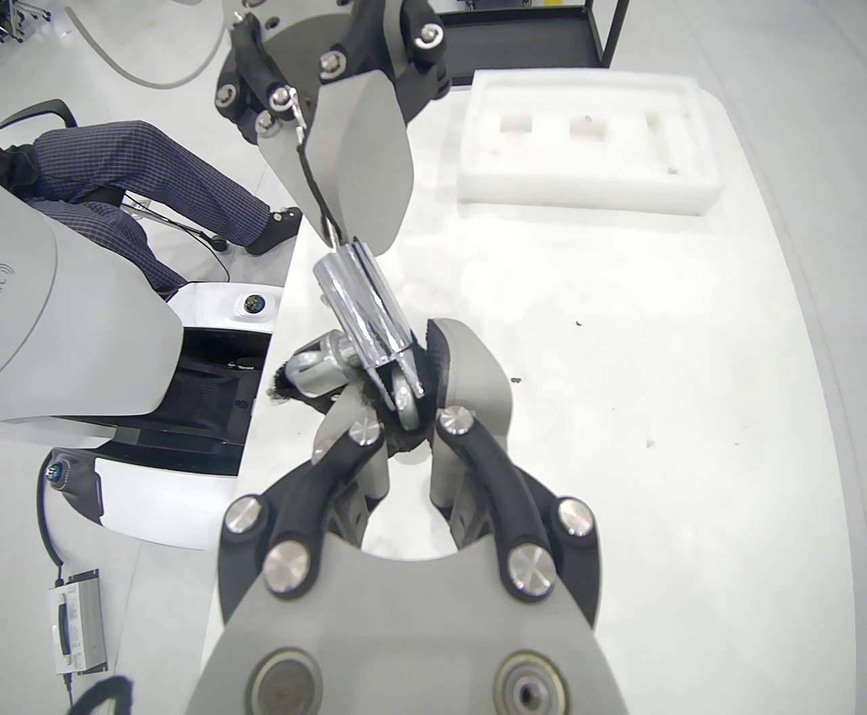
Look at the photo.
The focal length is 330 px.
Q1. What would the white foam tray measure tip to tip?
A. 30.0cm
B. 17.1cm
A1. A

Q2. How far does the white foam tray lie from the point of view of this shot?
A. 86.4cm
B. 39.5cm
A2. B

